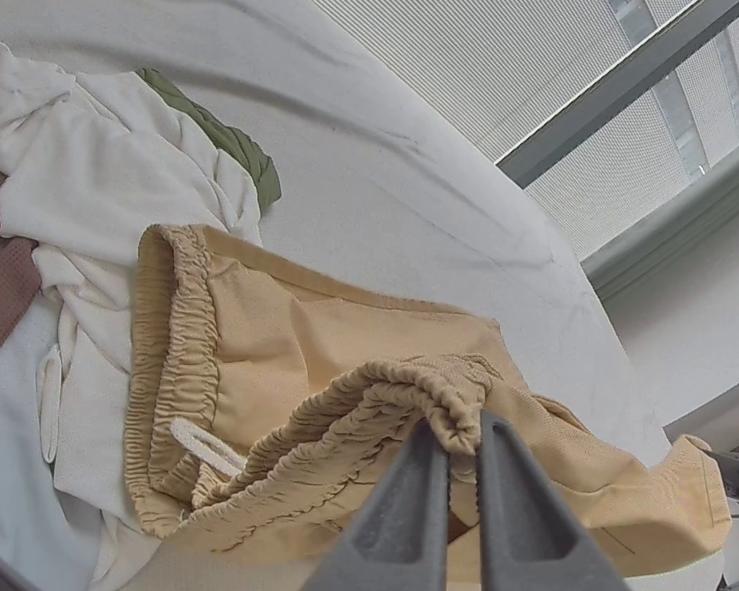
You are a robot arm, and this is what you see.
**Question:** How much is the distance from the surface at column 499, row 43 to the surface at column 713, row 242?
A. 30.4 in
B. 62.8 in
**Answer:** B

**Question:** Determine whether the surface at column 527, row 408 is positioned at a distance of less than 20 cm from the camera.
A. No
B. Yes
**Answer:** B

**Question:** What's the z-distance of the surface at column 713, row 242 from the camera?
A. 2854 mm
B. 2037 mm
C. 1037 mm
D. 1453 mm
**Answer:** D

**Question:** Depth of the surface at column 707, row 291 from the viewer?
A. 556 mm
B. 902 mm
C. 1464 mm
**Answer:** C

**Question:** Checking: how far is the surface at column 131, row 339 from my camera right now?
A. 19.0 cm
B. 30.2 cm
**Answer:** A

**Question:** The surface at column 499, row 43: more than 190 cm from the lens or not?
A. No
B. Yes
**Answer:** A

